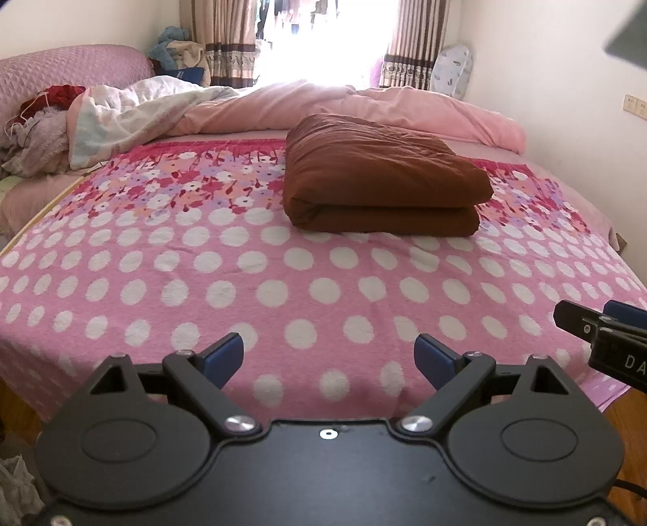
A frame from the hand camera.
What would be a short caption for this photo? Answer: Robot gripper facing a bed with bedding
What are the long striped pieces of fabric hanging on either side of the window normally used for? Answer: They are curtains, used to block light and give privacy.
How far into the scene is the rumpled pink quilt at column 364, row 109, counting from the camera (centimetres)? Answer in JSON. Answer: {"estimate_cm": 96.4}
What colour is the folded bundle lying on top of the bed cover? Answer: The folded bundle is brown.
